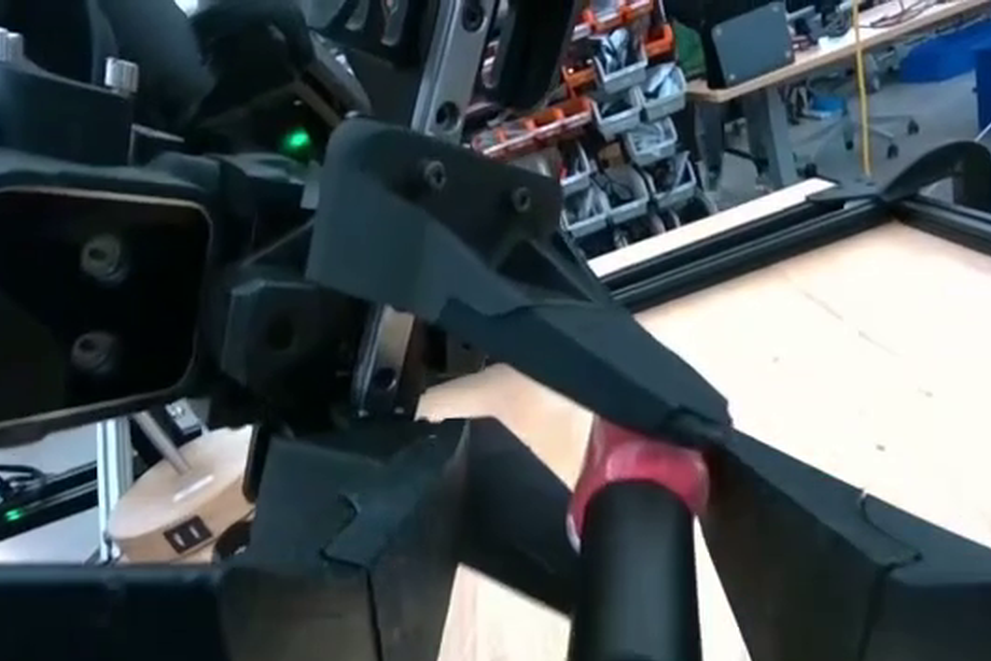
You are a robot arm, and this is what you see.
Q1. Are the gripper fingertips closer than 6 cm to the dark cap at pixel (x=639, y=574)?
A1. yes

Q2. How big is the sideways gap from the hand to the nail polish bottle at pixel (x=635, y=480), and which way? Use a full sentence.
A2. The horizontal offset in the image from the tool tip to the nail polish bottle at pixel (x=635, y=480) is 0.7 cm to the right.

